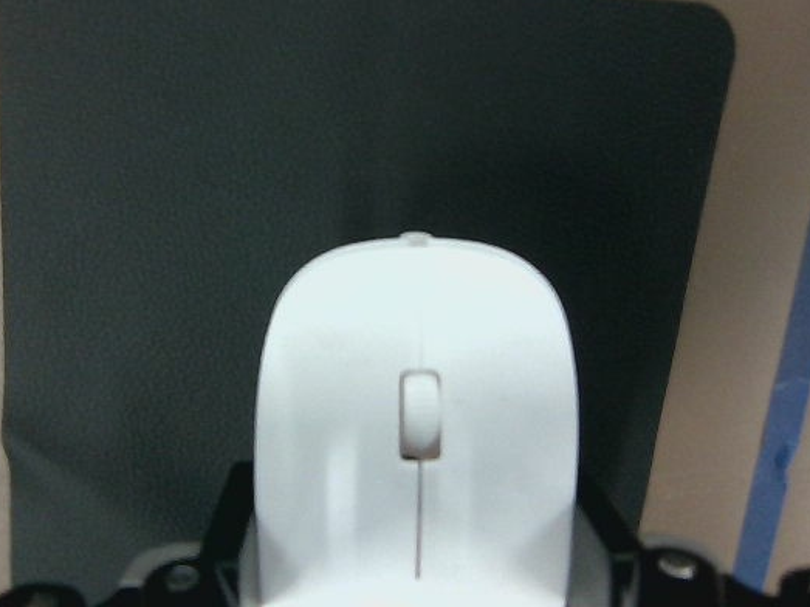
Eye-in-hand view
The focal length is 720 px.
- Could you tell me the side and height adjustment to line the gripper up with the mouse?
A) right by 0cm and down by 3cm
B) right by 0cm and up by 3cm
- B
